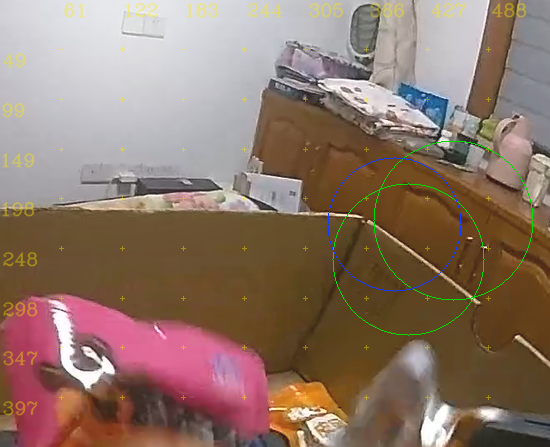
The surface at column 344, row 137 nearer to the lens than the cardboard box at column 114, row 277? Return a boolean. false
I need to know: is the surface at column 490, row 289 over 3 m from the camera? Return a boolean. false
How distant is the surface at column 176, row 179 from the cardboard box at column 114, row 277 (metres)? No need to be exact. 1.98 m
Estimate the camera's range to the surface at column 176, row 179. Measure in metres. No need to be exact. 2.19 m
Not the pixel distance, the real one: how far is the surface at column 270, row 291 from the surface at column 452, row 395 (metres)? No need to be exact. 0.13 m
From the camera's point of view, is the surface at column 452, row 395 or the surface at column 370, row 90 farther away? the surface at column 370, row 90
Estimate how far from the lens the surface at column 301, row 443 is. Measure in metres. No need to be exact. 0.29 m
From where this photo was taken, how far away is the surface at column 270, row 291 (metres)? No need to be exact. 0.33 m
